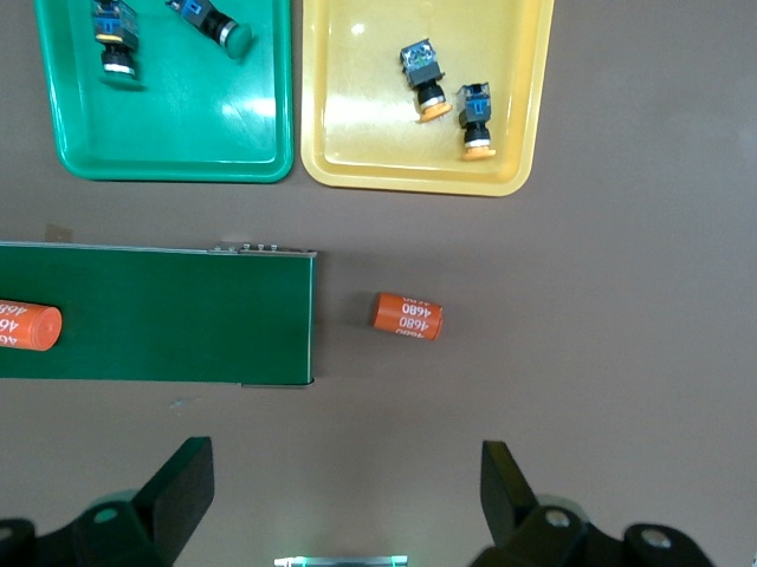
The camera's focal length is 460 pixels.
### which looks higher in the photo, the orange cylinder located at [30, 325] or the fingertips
the orange cylinder located at [30, 325]

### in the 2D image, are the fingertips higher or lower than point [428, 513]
higher

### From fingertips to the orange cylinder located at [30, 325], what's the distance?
18 in

